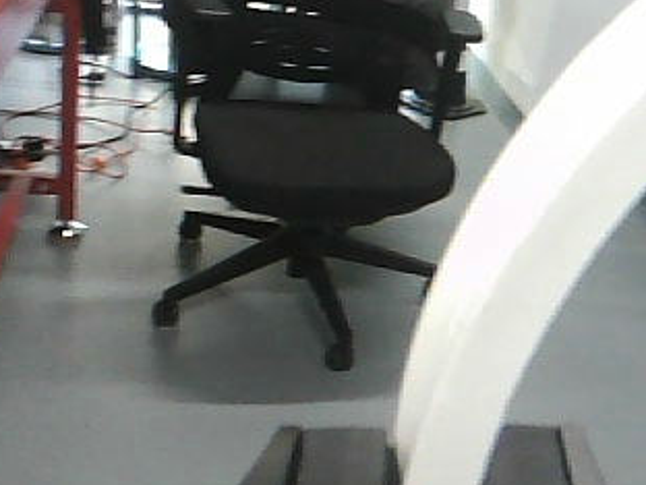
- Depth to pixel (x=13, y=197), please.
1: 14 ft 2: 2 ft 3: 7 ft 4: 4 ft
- 3: 7 ft
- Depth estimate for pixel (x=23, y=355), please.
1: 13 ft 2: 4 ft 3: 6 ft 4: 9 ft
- 3: 6 ft
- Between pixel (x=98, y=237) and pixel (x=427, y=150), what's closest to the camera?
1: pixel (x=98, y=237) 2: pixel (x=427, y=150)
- 2: pixel (x=427, y=150)
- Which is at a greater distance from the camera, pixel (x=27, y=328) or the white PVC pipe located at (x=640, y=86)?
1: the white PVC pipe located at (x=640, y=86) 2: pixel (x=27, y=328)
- 2: pixel (x=27, y=328)
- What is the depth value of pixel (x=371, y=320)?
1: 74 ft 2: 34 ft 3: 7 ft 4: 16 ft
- 3: 7 ft
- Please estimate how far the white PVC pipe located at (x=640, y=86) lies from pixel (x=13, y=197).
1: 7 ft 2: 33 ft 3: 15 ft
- 1: 7 ft
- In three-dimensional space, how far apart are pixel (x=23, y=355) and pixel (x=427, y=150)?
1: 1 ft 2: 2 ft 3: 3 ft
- 3: 3 ft
